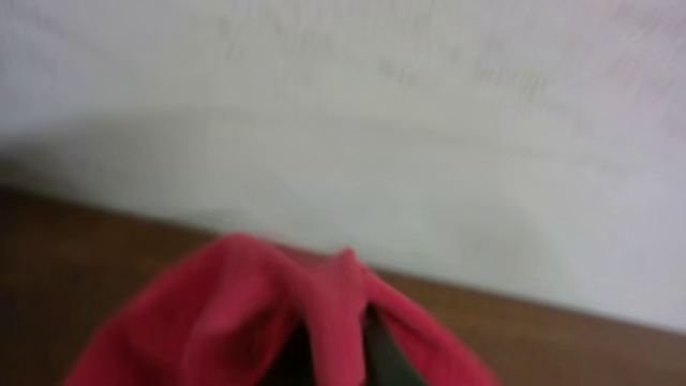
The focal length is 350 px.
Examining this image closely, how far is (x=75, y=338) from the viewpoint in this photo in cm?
12.9

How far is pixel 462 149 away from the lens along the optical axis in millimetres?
148

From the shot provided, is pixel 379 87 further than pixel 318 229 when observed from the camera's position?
No

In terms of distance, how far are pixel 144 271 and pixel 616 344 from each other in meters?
0.255

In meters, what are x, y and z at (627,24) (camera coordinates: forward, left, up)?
(0.116, -0.096, 0.057)

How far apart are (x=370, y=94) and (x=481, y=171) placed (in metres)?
0.061

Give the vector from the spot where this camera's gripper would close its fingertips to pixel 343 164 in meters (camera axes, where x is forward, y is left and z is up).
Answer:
(0.061, -0.001, 0.047)

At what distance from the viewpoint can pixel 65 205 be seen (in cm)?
17.1

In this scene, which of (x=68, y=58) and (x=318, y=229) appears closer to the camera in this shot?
(x=68, y=58)

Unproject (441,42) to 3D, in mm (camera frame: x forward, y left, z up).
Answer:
(123, -35, 54)

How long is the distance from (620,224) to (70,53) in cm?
25.4

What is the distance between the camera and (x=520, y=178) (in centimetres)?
15.6

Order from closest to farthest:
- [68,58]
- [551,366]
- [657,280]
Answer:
1. [68,58]
2. [551,366]
3. [657,280]

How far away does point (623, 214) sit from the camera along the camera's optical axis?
6.54 inches

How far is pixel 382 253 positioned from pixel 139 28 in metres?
0.148

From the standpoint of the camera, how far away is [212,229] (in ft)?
0.603

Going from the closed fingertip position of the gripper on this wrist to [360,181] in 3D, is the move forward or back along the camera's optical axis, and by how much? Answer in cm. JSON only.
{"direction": "forward", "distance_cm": 6.6}

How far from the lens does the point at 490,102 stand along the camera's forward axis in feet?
0.443

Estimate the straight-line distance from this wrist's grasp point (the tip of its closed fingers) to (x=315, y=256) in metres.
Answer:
0.094

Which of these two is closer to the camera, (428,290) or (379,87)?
(379,87)

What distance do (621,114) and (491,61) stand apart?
5.8 centimetres

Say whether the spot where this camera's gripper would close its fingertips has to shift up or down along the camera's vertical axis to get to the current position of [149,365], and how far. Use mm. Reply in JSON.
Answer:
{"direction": "down", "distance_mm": 21}

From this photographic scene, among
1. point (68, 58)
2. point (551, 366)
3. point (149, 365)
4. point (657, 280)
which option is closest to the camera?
point (149, 365)

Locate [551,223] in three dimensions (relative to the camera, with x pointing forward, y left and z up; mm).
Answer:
(172, -104, -15)

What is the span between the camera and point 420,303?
0.183 meters

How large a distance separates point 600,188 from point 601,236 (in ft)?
0.111

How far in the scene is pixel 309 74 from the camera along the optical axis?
13.2 cm
